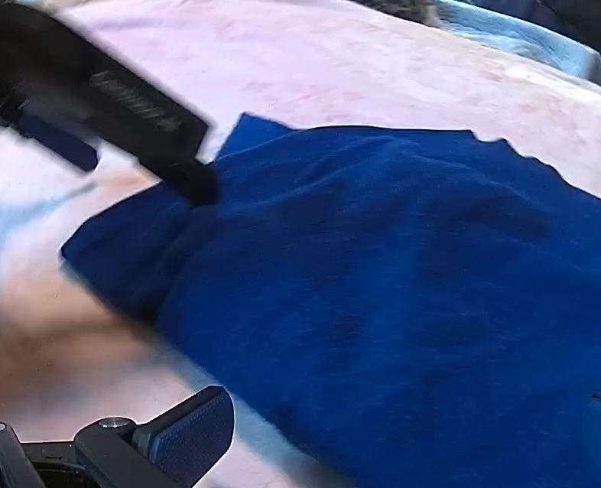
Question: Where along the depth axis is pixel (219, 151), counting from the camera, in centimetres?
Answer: 35.1 centimetres

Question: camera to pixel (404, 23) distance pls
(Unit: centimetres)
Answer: 77.9 centimetres

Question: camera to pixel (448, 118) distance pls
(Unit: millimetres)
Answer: 473 millimetres

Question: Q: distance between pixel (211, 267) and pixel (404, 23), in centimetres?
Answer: 65.8 centimetres

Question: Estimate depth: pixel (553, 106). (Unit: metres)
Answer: 0.557 metres

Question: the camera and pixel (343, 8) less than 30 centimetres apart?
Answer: No

